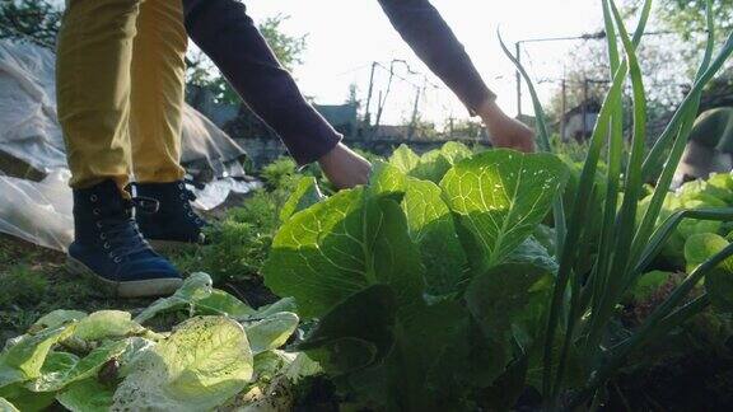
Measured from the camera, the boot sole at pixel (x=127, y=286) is 235.3 cm away.
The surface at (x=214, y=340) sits 129.3 cm from the camera.
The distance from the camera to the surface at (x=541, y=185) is 118.9 cm.
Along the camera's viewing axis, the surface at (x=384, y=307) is 116.4 cm out.
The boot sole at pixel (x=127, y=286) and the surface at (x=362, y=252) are 126.7 cm apart.
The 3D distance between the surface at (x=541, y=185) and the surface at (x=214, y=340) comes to 38.4 cm.
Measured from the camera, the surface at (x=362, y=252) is 117.6 cm away.
